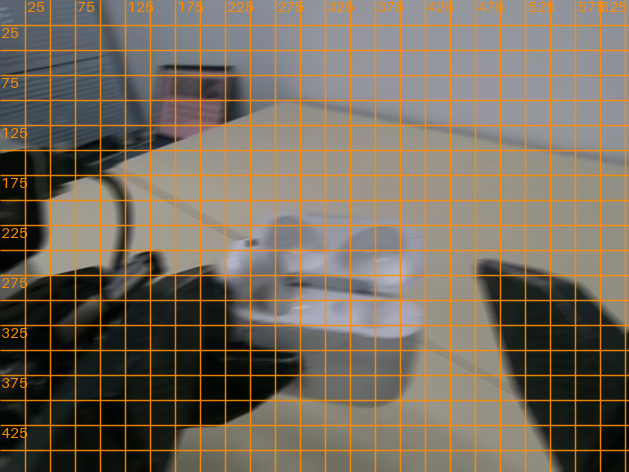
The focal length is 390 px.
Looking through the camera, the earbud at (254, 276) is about 11 cm away.
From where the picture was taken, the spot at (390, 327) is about 11 cm away.
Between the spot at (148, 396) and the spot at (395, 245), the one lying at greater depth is the spot at (395, 245).
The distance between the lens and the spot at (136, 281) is 16 cm.
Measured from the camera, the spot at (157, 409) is 7 cm away.
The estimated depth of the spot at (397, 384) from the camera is 11 cm.
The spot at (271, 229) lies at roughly 12 cm from the camera.
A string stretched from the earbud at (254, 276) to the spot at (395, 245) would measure 4 cm.
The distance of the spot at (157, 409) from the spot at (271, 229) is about 6 cm.
